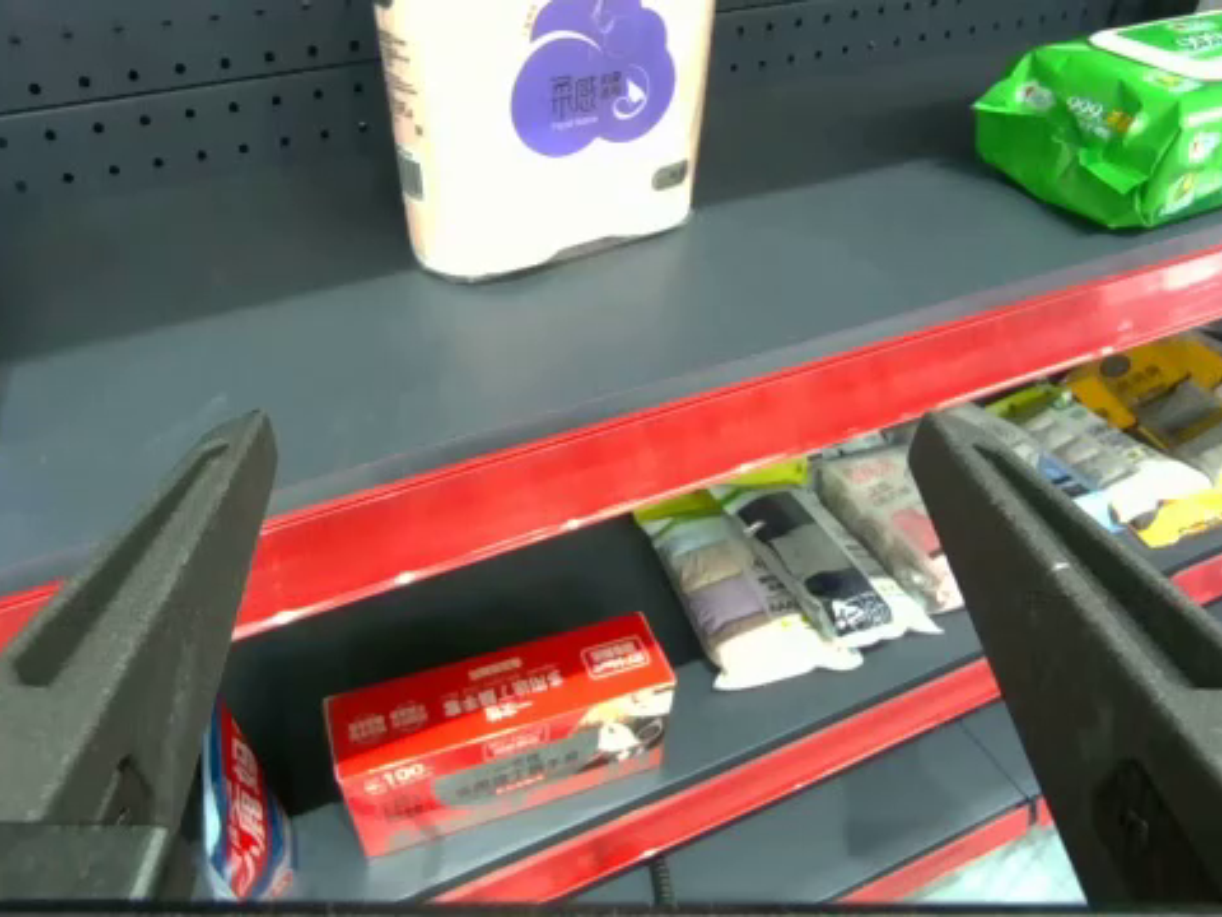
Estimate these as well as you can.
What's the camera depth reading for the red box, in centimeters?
Roughly 56.0 cm

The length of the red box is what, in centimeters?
Roughly 23.8 cm

